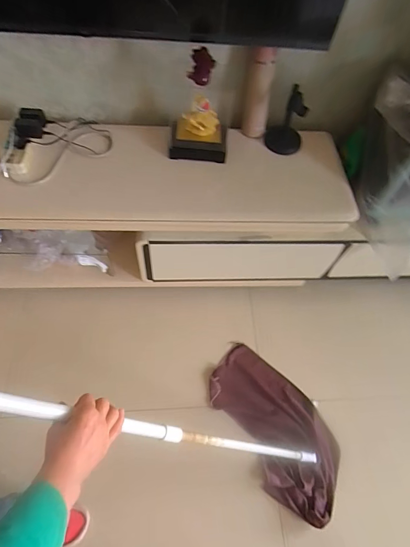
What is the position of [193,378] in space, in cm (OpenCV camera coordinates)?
(-3.6, 33.4, 108.3)

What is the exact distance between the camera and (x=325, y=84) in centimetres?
90.0

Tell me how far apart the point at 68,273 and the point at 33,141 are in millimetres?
409

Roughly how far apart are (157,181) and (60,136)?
0.276m

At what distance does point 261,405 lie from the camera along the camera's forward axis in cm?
102.4

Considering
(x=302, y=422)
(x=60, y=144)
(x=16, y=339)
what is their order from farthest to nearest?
(x=16, y=339) > (x=302, y=422) > (x=60, y=144)

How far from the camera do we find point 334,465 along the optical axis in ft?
3.186

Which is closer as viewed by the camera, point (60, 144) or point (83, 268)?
point (60, 144)

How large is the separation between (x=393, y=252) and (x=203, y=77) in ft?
2.260

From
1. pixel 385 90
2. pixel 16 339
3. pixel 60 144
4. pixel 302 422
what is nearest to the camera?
pixel 385 90

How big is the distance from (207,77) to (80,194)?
0.407 m

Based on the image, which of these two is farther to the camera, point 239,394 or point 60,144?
point 239,394

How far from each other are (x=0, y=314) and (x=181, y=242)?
31.60 inches

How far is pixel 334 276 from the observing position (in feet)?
3.760

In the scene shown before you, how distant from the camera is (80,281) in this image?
3.617 ft

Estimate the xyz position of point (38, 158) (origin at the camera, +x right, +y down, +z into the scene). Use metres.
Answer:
(-0.421, -0.291, 0.858)

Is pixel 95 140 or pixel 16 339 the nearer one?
pixel 95 140

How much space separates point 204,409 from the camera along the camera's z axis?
1.029 m

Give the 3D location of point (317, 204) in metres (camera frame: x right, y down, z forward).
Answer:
(0.299, -0.184, 0.903)

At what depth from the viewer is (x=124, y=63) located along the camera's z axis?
0.790 meters

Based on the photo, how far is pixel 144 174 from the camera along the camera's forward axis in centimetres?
91.3

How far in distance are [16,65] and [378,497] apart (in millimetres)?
1782

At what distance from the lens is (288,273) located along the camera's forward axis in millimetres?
1105
